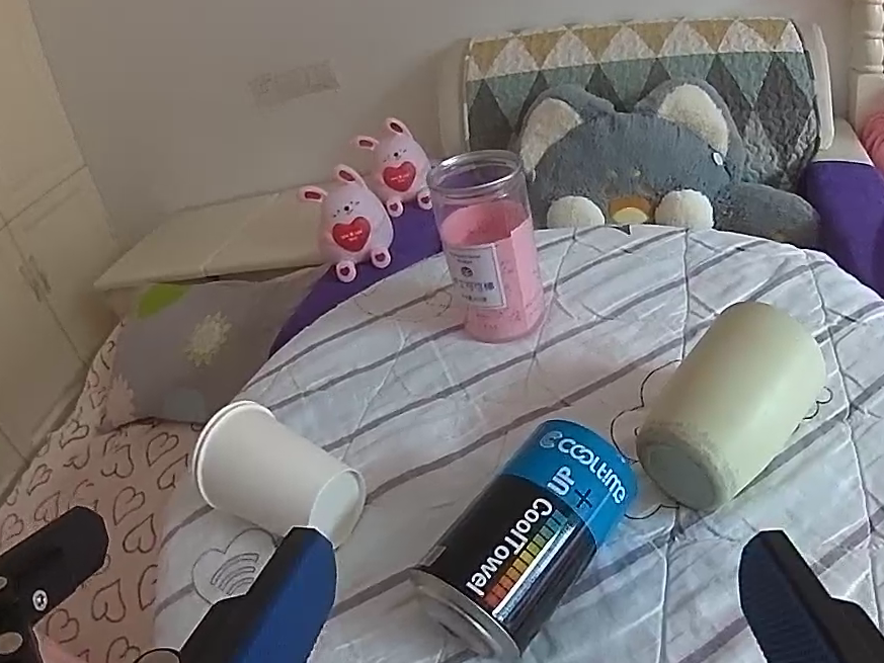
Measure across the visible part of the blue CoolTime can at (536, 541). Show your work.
Actual size ≈ 5.9 cm
Edges: (479, 497), (579, 575)
Apparent size = √((579 − 479)² + (575 − 497)²) = 127 px
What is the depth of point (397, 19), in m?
1.218
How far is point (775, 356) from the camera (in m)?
0.317
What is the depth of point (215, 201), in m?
1.649
